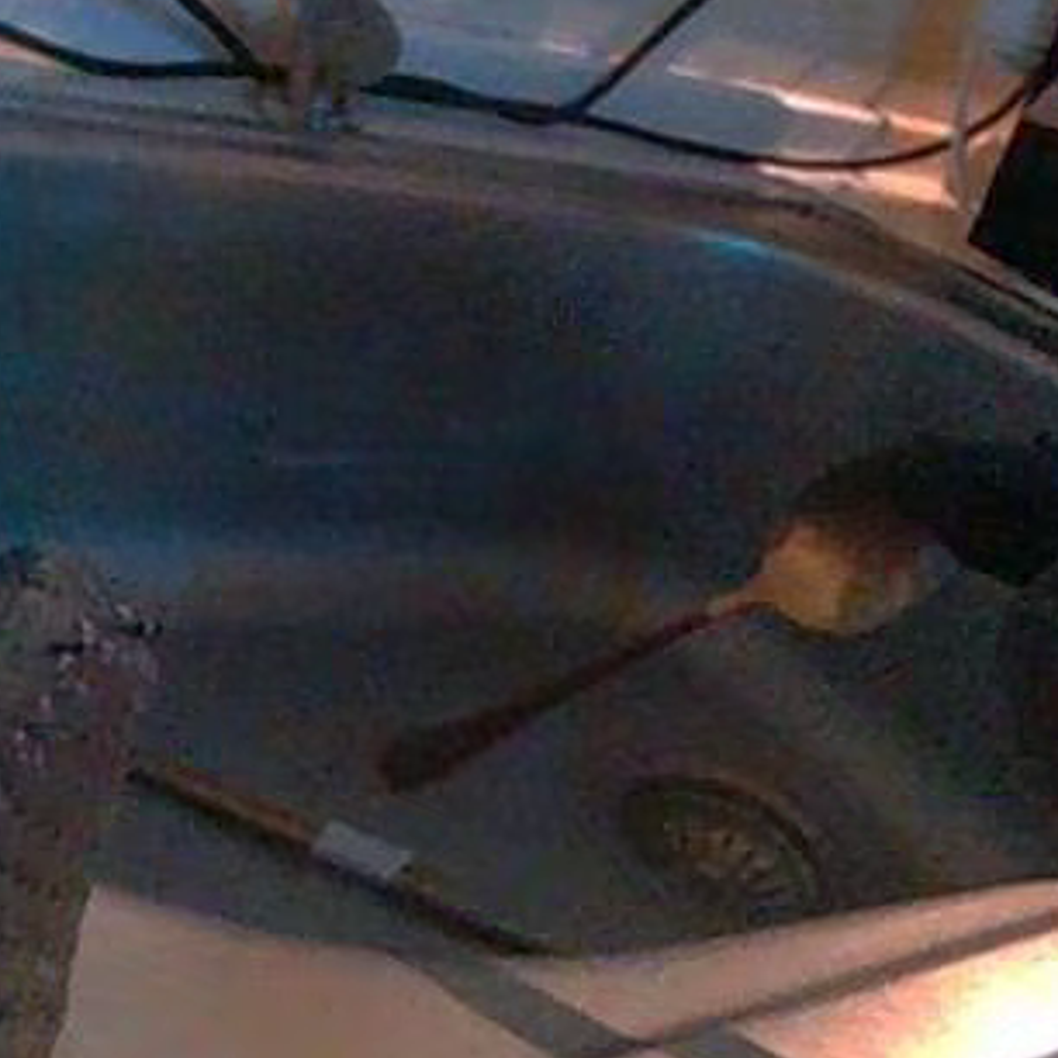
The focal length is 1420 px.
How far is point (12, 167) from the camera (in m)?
0.420
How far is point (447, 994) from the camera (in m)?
0.184
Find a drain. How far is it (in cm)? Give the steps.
Position in the image: (713, 838)
Opposite edges: (623, 795), (830, 899)
Span in pixels = √((830 − 623)² + (899 − 795)²) = 232 px
Real span ≈ 8.2 cm
Distance = focal length × real span / span in pixels = 1420 × 8.2 / 232 = 50.2 cm
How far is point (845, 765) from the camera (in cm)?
56.4
